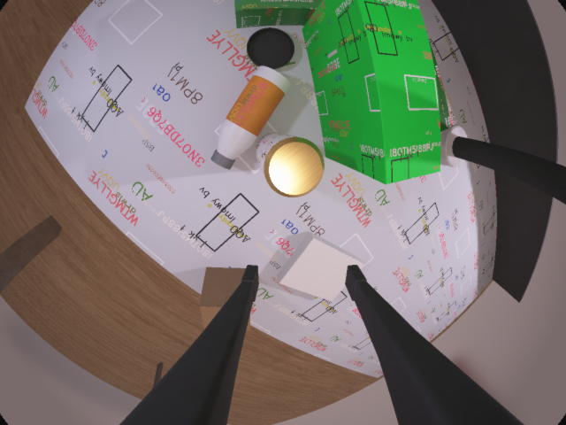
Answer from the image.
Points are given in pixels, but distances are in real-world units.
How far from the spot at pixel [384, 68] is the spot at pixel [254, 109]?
around 148 mm
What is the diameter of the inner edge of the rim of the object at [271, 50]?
around 62 mm
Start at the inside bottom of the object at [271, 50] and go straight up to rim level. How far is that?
around 10 mm
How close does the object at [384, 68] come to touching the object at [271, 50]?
around 20 mm
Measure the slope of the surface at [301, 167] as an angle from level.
around 0 deg
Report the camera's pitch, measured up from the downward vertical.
around 25 deg
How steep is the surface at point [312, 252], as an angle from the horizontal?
around 0 deg
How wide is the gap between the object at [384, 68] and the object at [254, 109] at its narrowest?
around 40 mm
